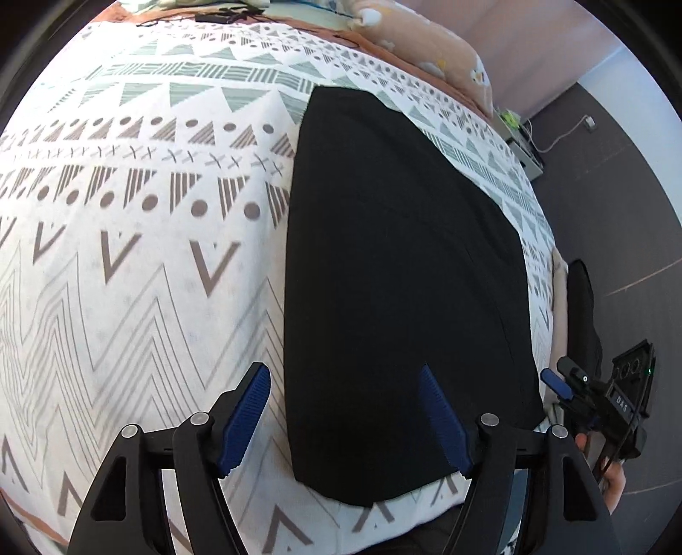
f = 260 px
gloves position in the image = Not found.
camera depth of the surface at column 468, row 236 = 10.7 inches.
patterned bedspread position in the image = column 128, row 255
